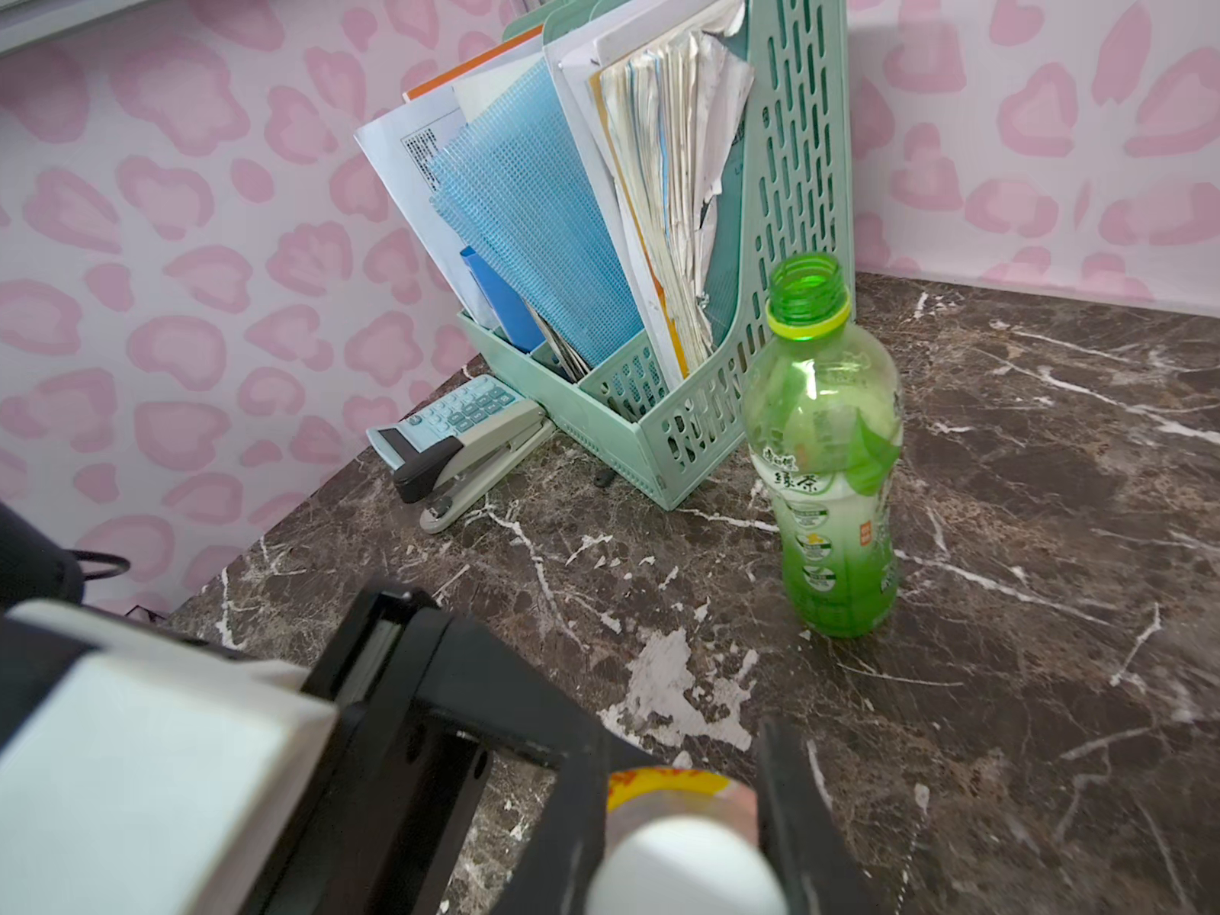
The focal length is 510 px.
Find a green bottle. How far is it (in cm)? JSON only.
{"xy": [825, 414], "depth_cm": 19.6}
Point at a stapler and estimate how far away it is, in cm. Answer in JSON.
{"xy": [464, 440], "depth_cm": 48.1}
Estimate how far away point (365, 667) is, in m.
0.12
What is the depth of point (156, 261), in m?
0.48
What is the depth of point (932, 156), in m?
0.48
